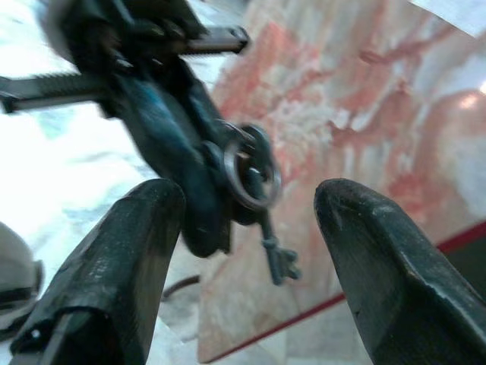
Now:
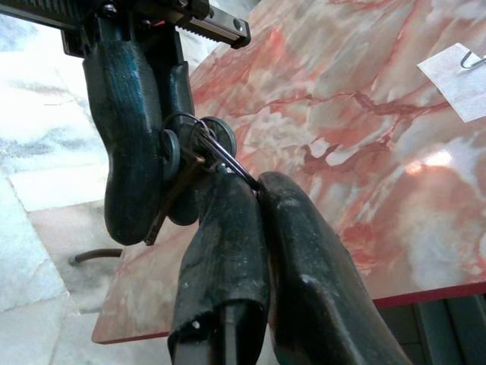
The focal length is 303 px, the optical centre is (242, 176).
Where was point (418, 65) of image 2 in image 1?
[410, 0]
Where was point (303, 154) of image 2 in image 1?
[329, 130]
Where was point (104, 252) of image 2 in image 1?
[185, 281]
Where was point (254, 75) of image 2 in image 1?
[264, 74]
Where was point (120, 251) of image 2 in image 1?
[198, 277]
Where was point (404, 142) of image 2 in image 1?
[420, 81]
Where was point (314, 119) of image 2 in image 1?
[329, 94]
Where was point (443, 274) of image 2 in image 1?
out of view
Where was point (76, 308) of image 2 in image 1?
[178, 339]
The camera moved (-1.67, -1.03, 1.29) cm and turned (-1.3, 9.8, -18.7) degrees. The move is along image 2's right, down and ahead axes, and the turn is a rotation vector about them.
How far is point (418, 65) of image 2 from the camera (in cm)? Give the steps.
Same point in image 1: (410, 0)
Lens distortion: small
With the camera's turn undone = (410, 0) rotated by (1.3, -9.8, 18.7) degrees = (393, 57)
Disparity in x = 393 - 418 = -25 px
Pixels from centre = 393 - 242 = 151 px
Depth = (focal length * move right - pixels from centre * move ahead) / disparity = (303 * (-1.67) - 151 * 1.29) / (-25) = (-506.01 - 194.79) / (-25) = -700.8 / (-25) = 28.0 cm
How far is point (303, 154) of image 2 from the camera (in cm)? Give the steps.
Same point in image 1: (329, 130)
Lens distortion: small
With the camera's turn undone = (329, 130) rotated by (1.3, -9.8, 18.7) degrees = (287, 146)
Disparity in x = 287 - 303 = -16 px
Pixels from centre = 287 - 242 = 45 px
Depth = (focal length * move right - pixels from centre * move ahead) / disparity = (303 * (-1.67) - 45 * 1.29) / (-16) = (-506.01 - 58.05) / (-16) = -564.06 / (-16) = 35.3 cm
